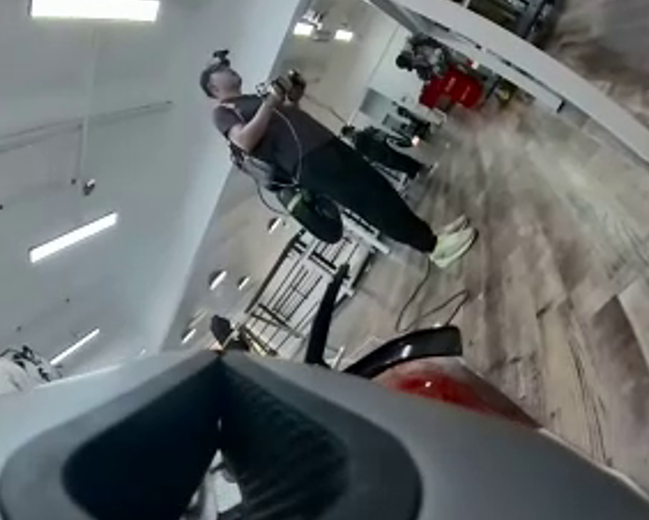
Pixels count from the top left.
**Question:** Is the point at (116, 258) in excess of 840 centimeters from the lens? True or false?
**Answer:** False

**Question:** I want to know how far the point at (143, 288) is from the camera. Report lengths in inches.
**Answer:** 229.8 inches

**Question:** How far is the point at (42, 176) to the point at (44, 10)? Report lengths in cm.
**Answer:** 227.8 centimeters

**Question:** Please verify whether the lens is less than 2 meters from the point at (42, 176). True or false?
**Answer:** False

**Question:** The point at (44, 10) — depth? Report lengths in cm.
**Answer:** 130.4 centimeters

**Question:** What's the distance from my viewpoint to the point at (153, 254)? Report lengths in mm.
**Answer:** 5479 millimeters

